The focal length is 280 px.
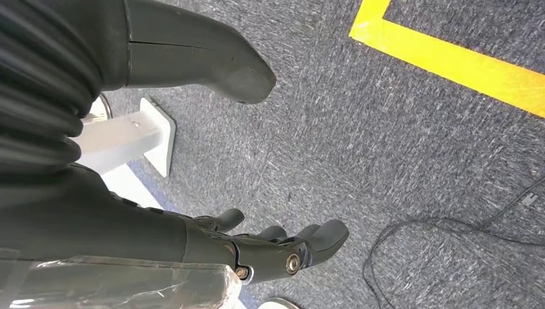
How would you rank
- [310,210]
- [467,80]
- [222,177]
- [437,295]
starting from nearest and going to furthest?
[467,80], [437,295], [310,210], [222,177]

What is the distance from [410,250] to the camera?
63.3 cm

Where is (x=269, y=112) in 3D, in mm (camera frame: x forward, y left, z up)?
(809, 6, 134)

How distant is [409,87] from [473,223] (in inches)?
11.68

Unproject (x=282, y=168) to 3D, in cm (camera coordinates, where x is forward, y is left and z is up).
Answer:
(82.8, -3.3, -3.0)

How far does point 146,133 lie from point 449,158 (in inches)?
41.34

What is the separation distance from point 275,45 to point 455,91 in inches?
17.49

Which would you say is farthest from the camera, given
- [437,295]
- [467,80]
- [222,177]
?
[222,177]

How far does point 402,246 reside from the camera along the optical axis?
2.113 ft

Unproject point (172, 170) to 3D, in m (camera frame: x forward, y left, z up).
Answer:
(1.252, 0.448, -0.055)

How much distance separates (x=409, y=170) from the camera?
59.3 centimetres

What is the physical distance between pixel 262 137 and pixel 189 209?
23.26 inches

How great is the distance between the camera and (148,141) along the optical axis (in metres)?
1.140

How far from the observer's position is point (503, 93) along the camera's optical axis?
0.464 meters

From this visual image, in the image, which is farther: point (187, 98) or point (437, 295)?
point (187, 98)

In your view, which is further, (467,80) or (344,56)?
(344,56)

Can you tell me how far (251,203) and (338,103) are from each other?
468mm

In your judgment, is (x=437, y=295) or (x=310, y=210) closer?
(x=437, y=295)

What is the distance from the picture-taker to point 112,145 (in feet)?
3.390

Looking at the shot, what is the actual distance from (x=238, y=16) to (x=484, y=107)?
0.650 m

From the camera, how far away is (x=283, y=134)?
79.5 cm

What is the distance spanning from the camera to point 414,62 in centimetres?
53.9

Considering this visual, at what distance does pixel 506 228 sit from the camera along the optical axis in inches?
19.91
